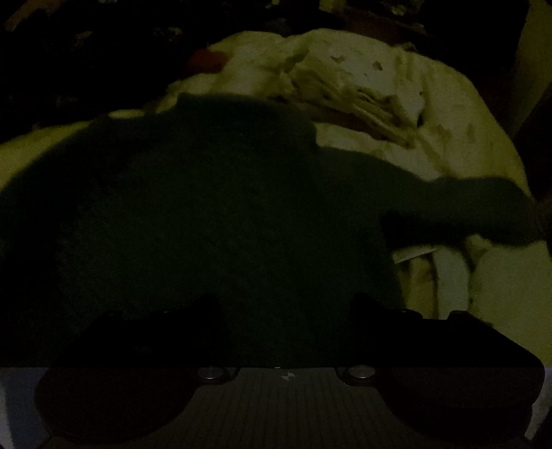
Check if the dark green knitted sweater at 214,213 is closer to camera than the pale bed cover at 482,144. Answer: yes
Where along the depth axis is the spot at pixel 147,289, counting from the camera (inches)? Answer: around 5.6in
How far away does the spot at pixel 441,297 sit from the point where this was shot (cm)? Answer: around 15.7cm
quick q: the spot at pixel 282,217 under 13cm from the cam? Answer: no
